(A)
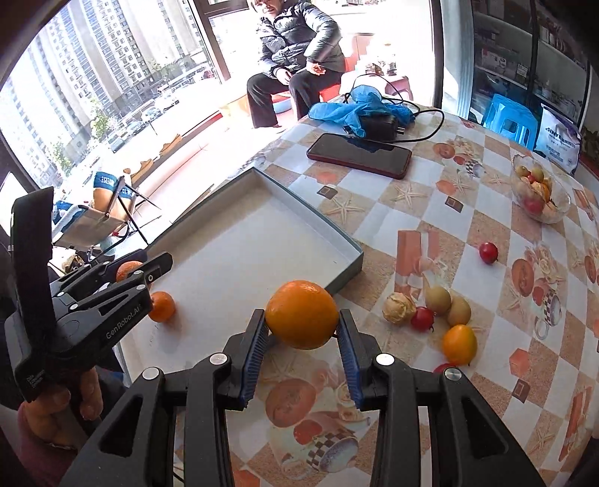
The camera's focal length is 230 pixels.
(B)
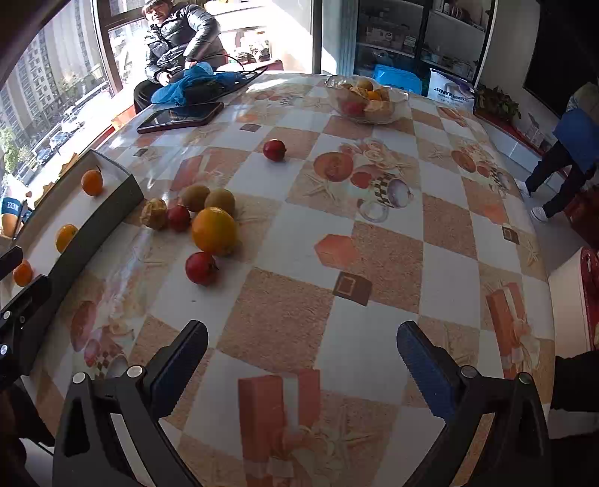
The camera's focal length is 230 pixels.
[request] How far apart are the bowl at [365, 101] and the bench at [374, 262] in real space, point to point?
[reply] Roughly 22.0 centimetres.
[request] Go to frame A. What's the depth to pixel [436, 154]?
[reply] Roughly 30.8 centimetres.
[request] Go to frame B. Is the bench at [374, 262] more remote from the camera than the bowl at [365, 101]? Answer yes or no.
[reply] no
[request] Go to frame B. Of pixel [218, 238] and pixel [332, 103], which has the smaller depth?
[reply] Should be pixel [218, 238].
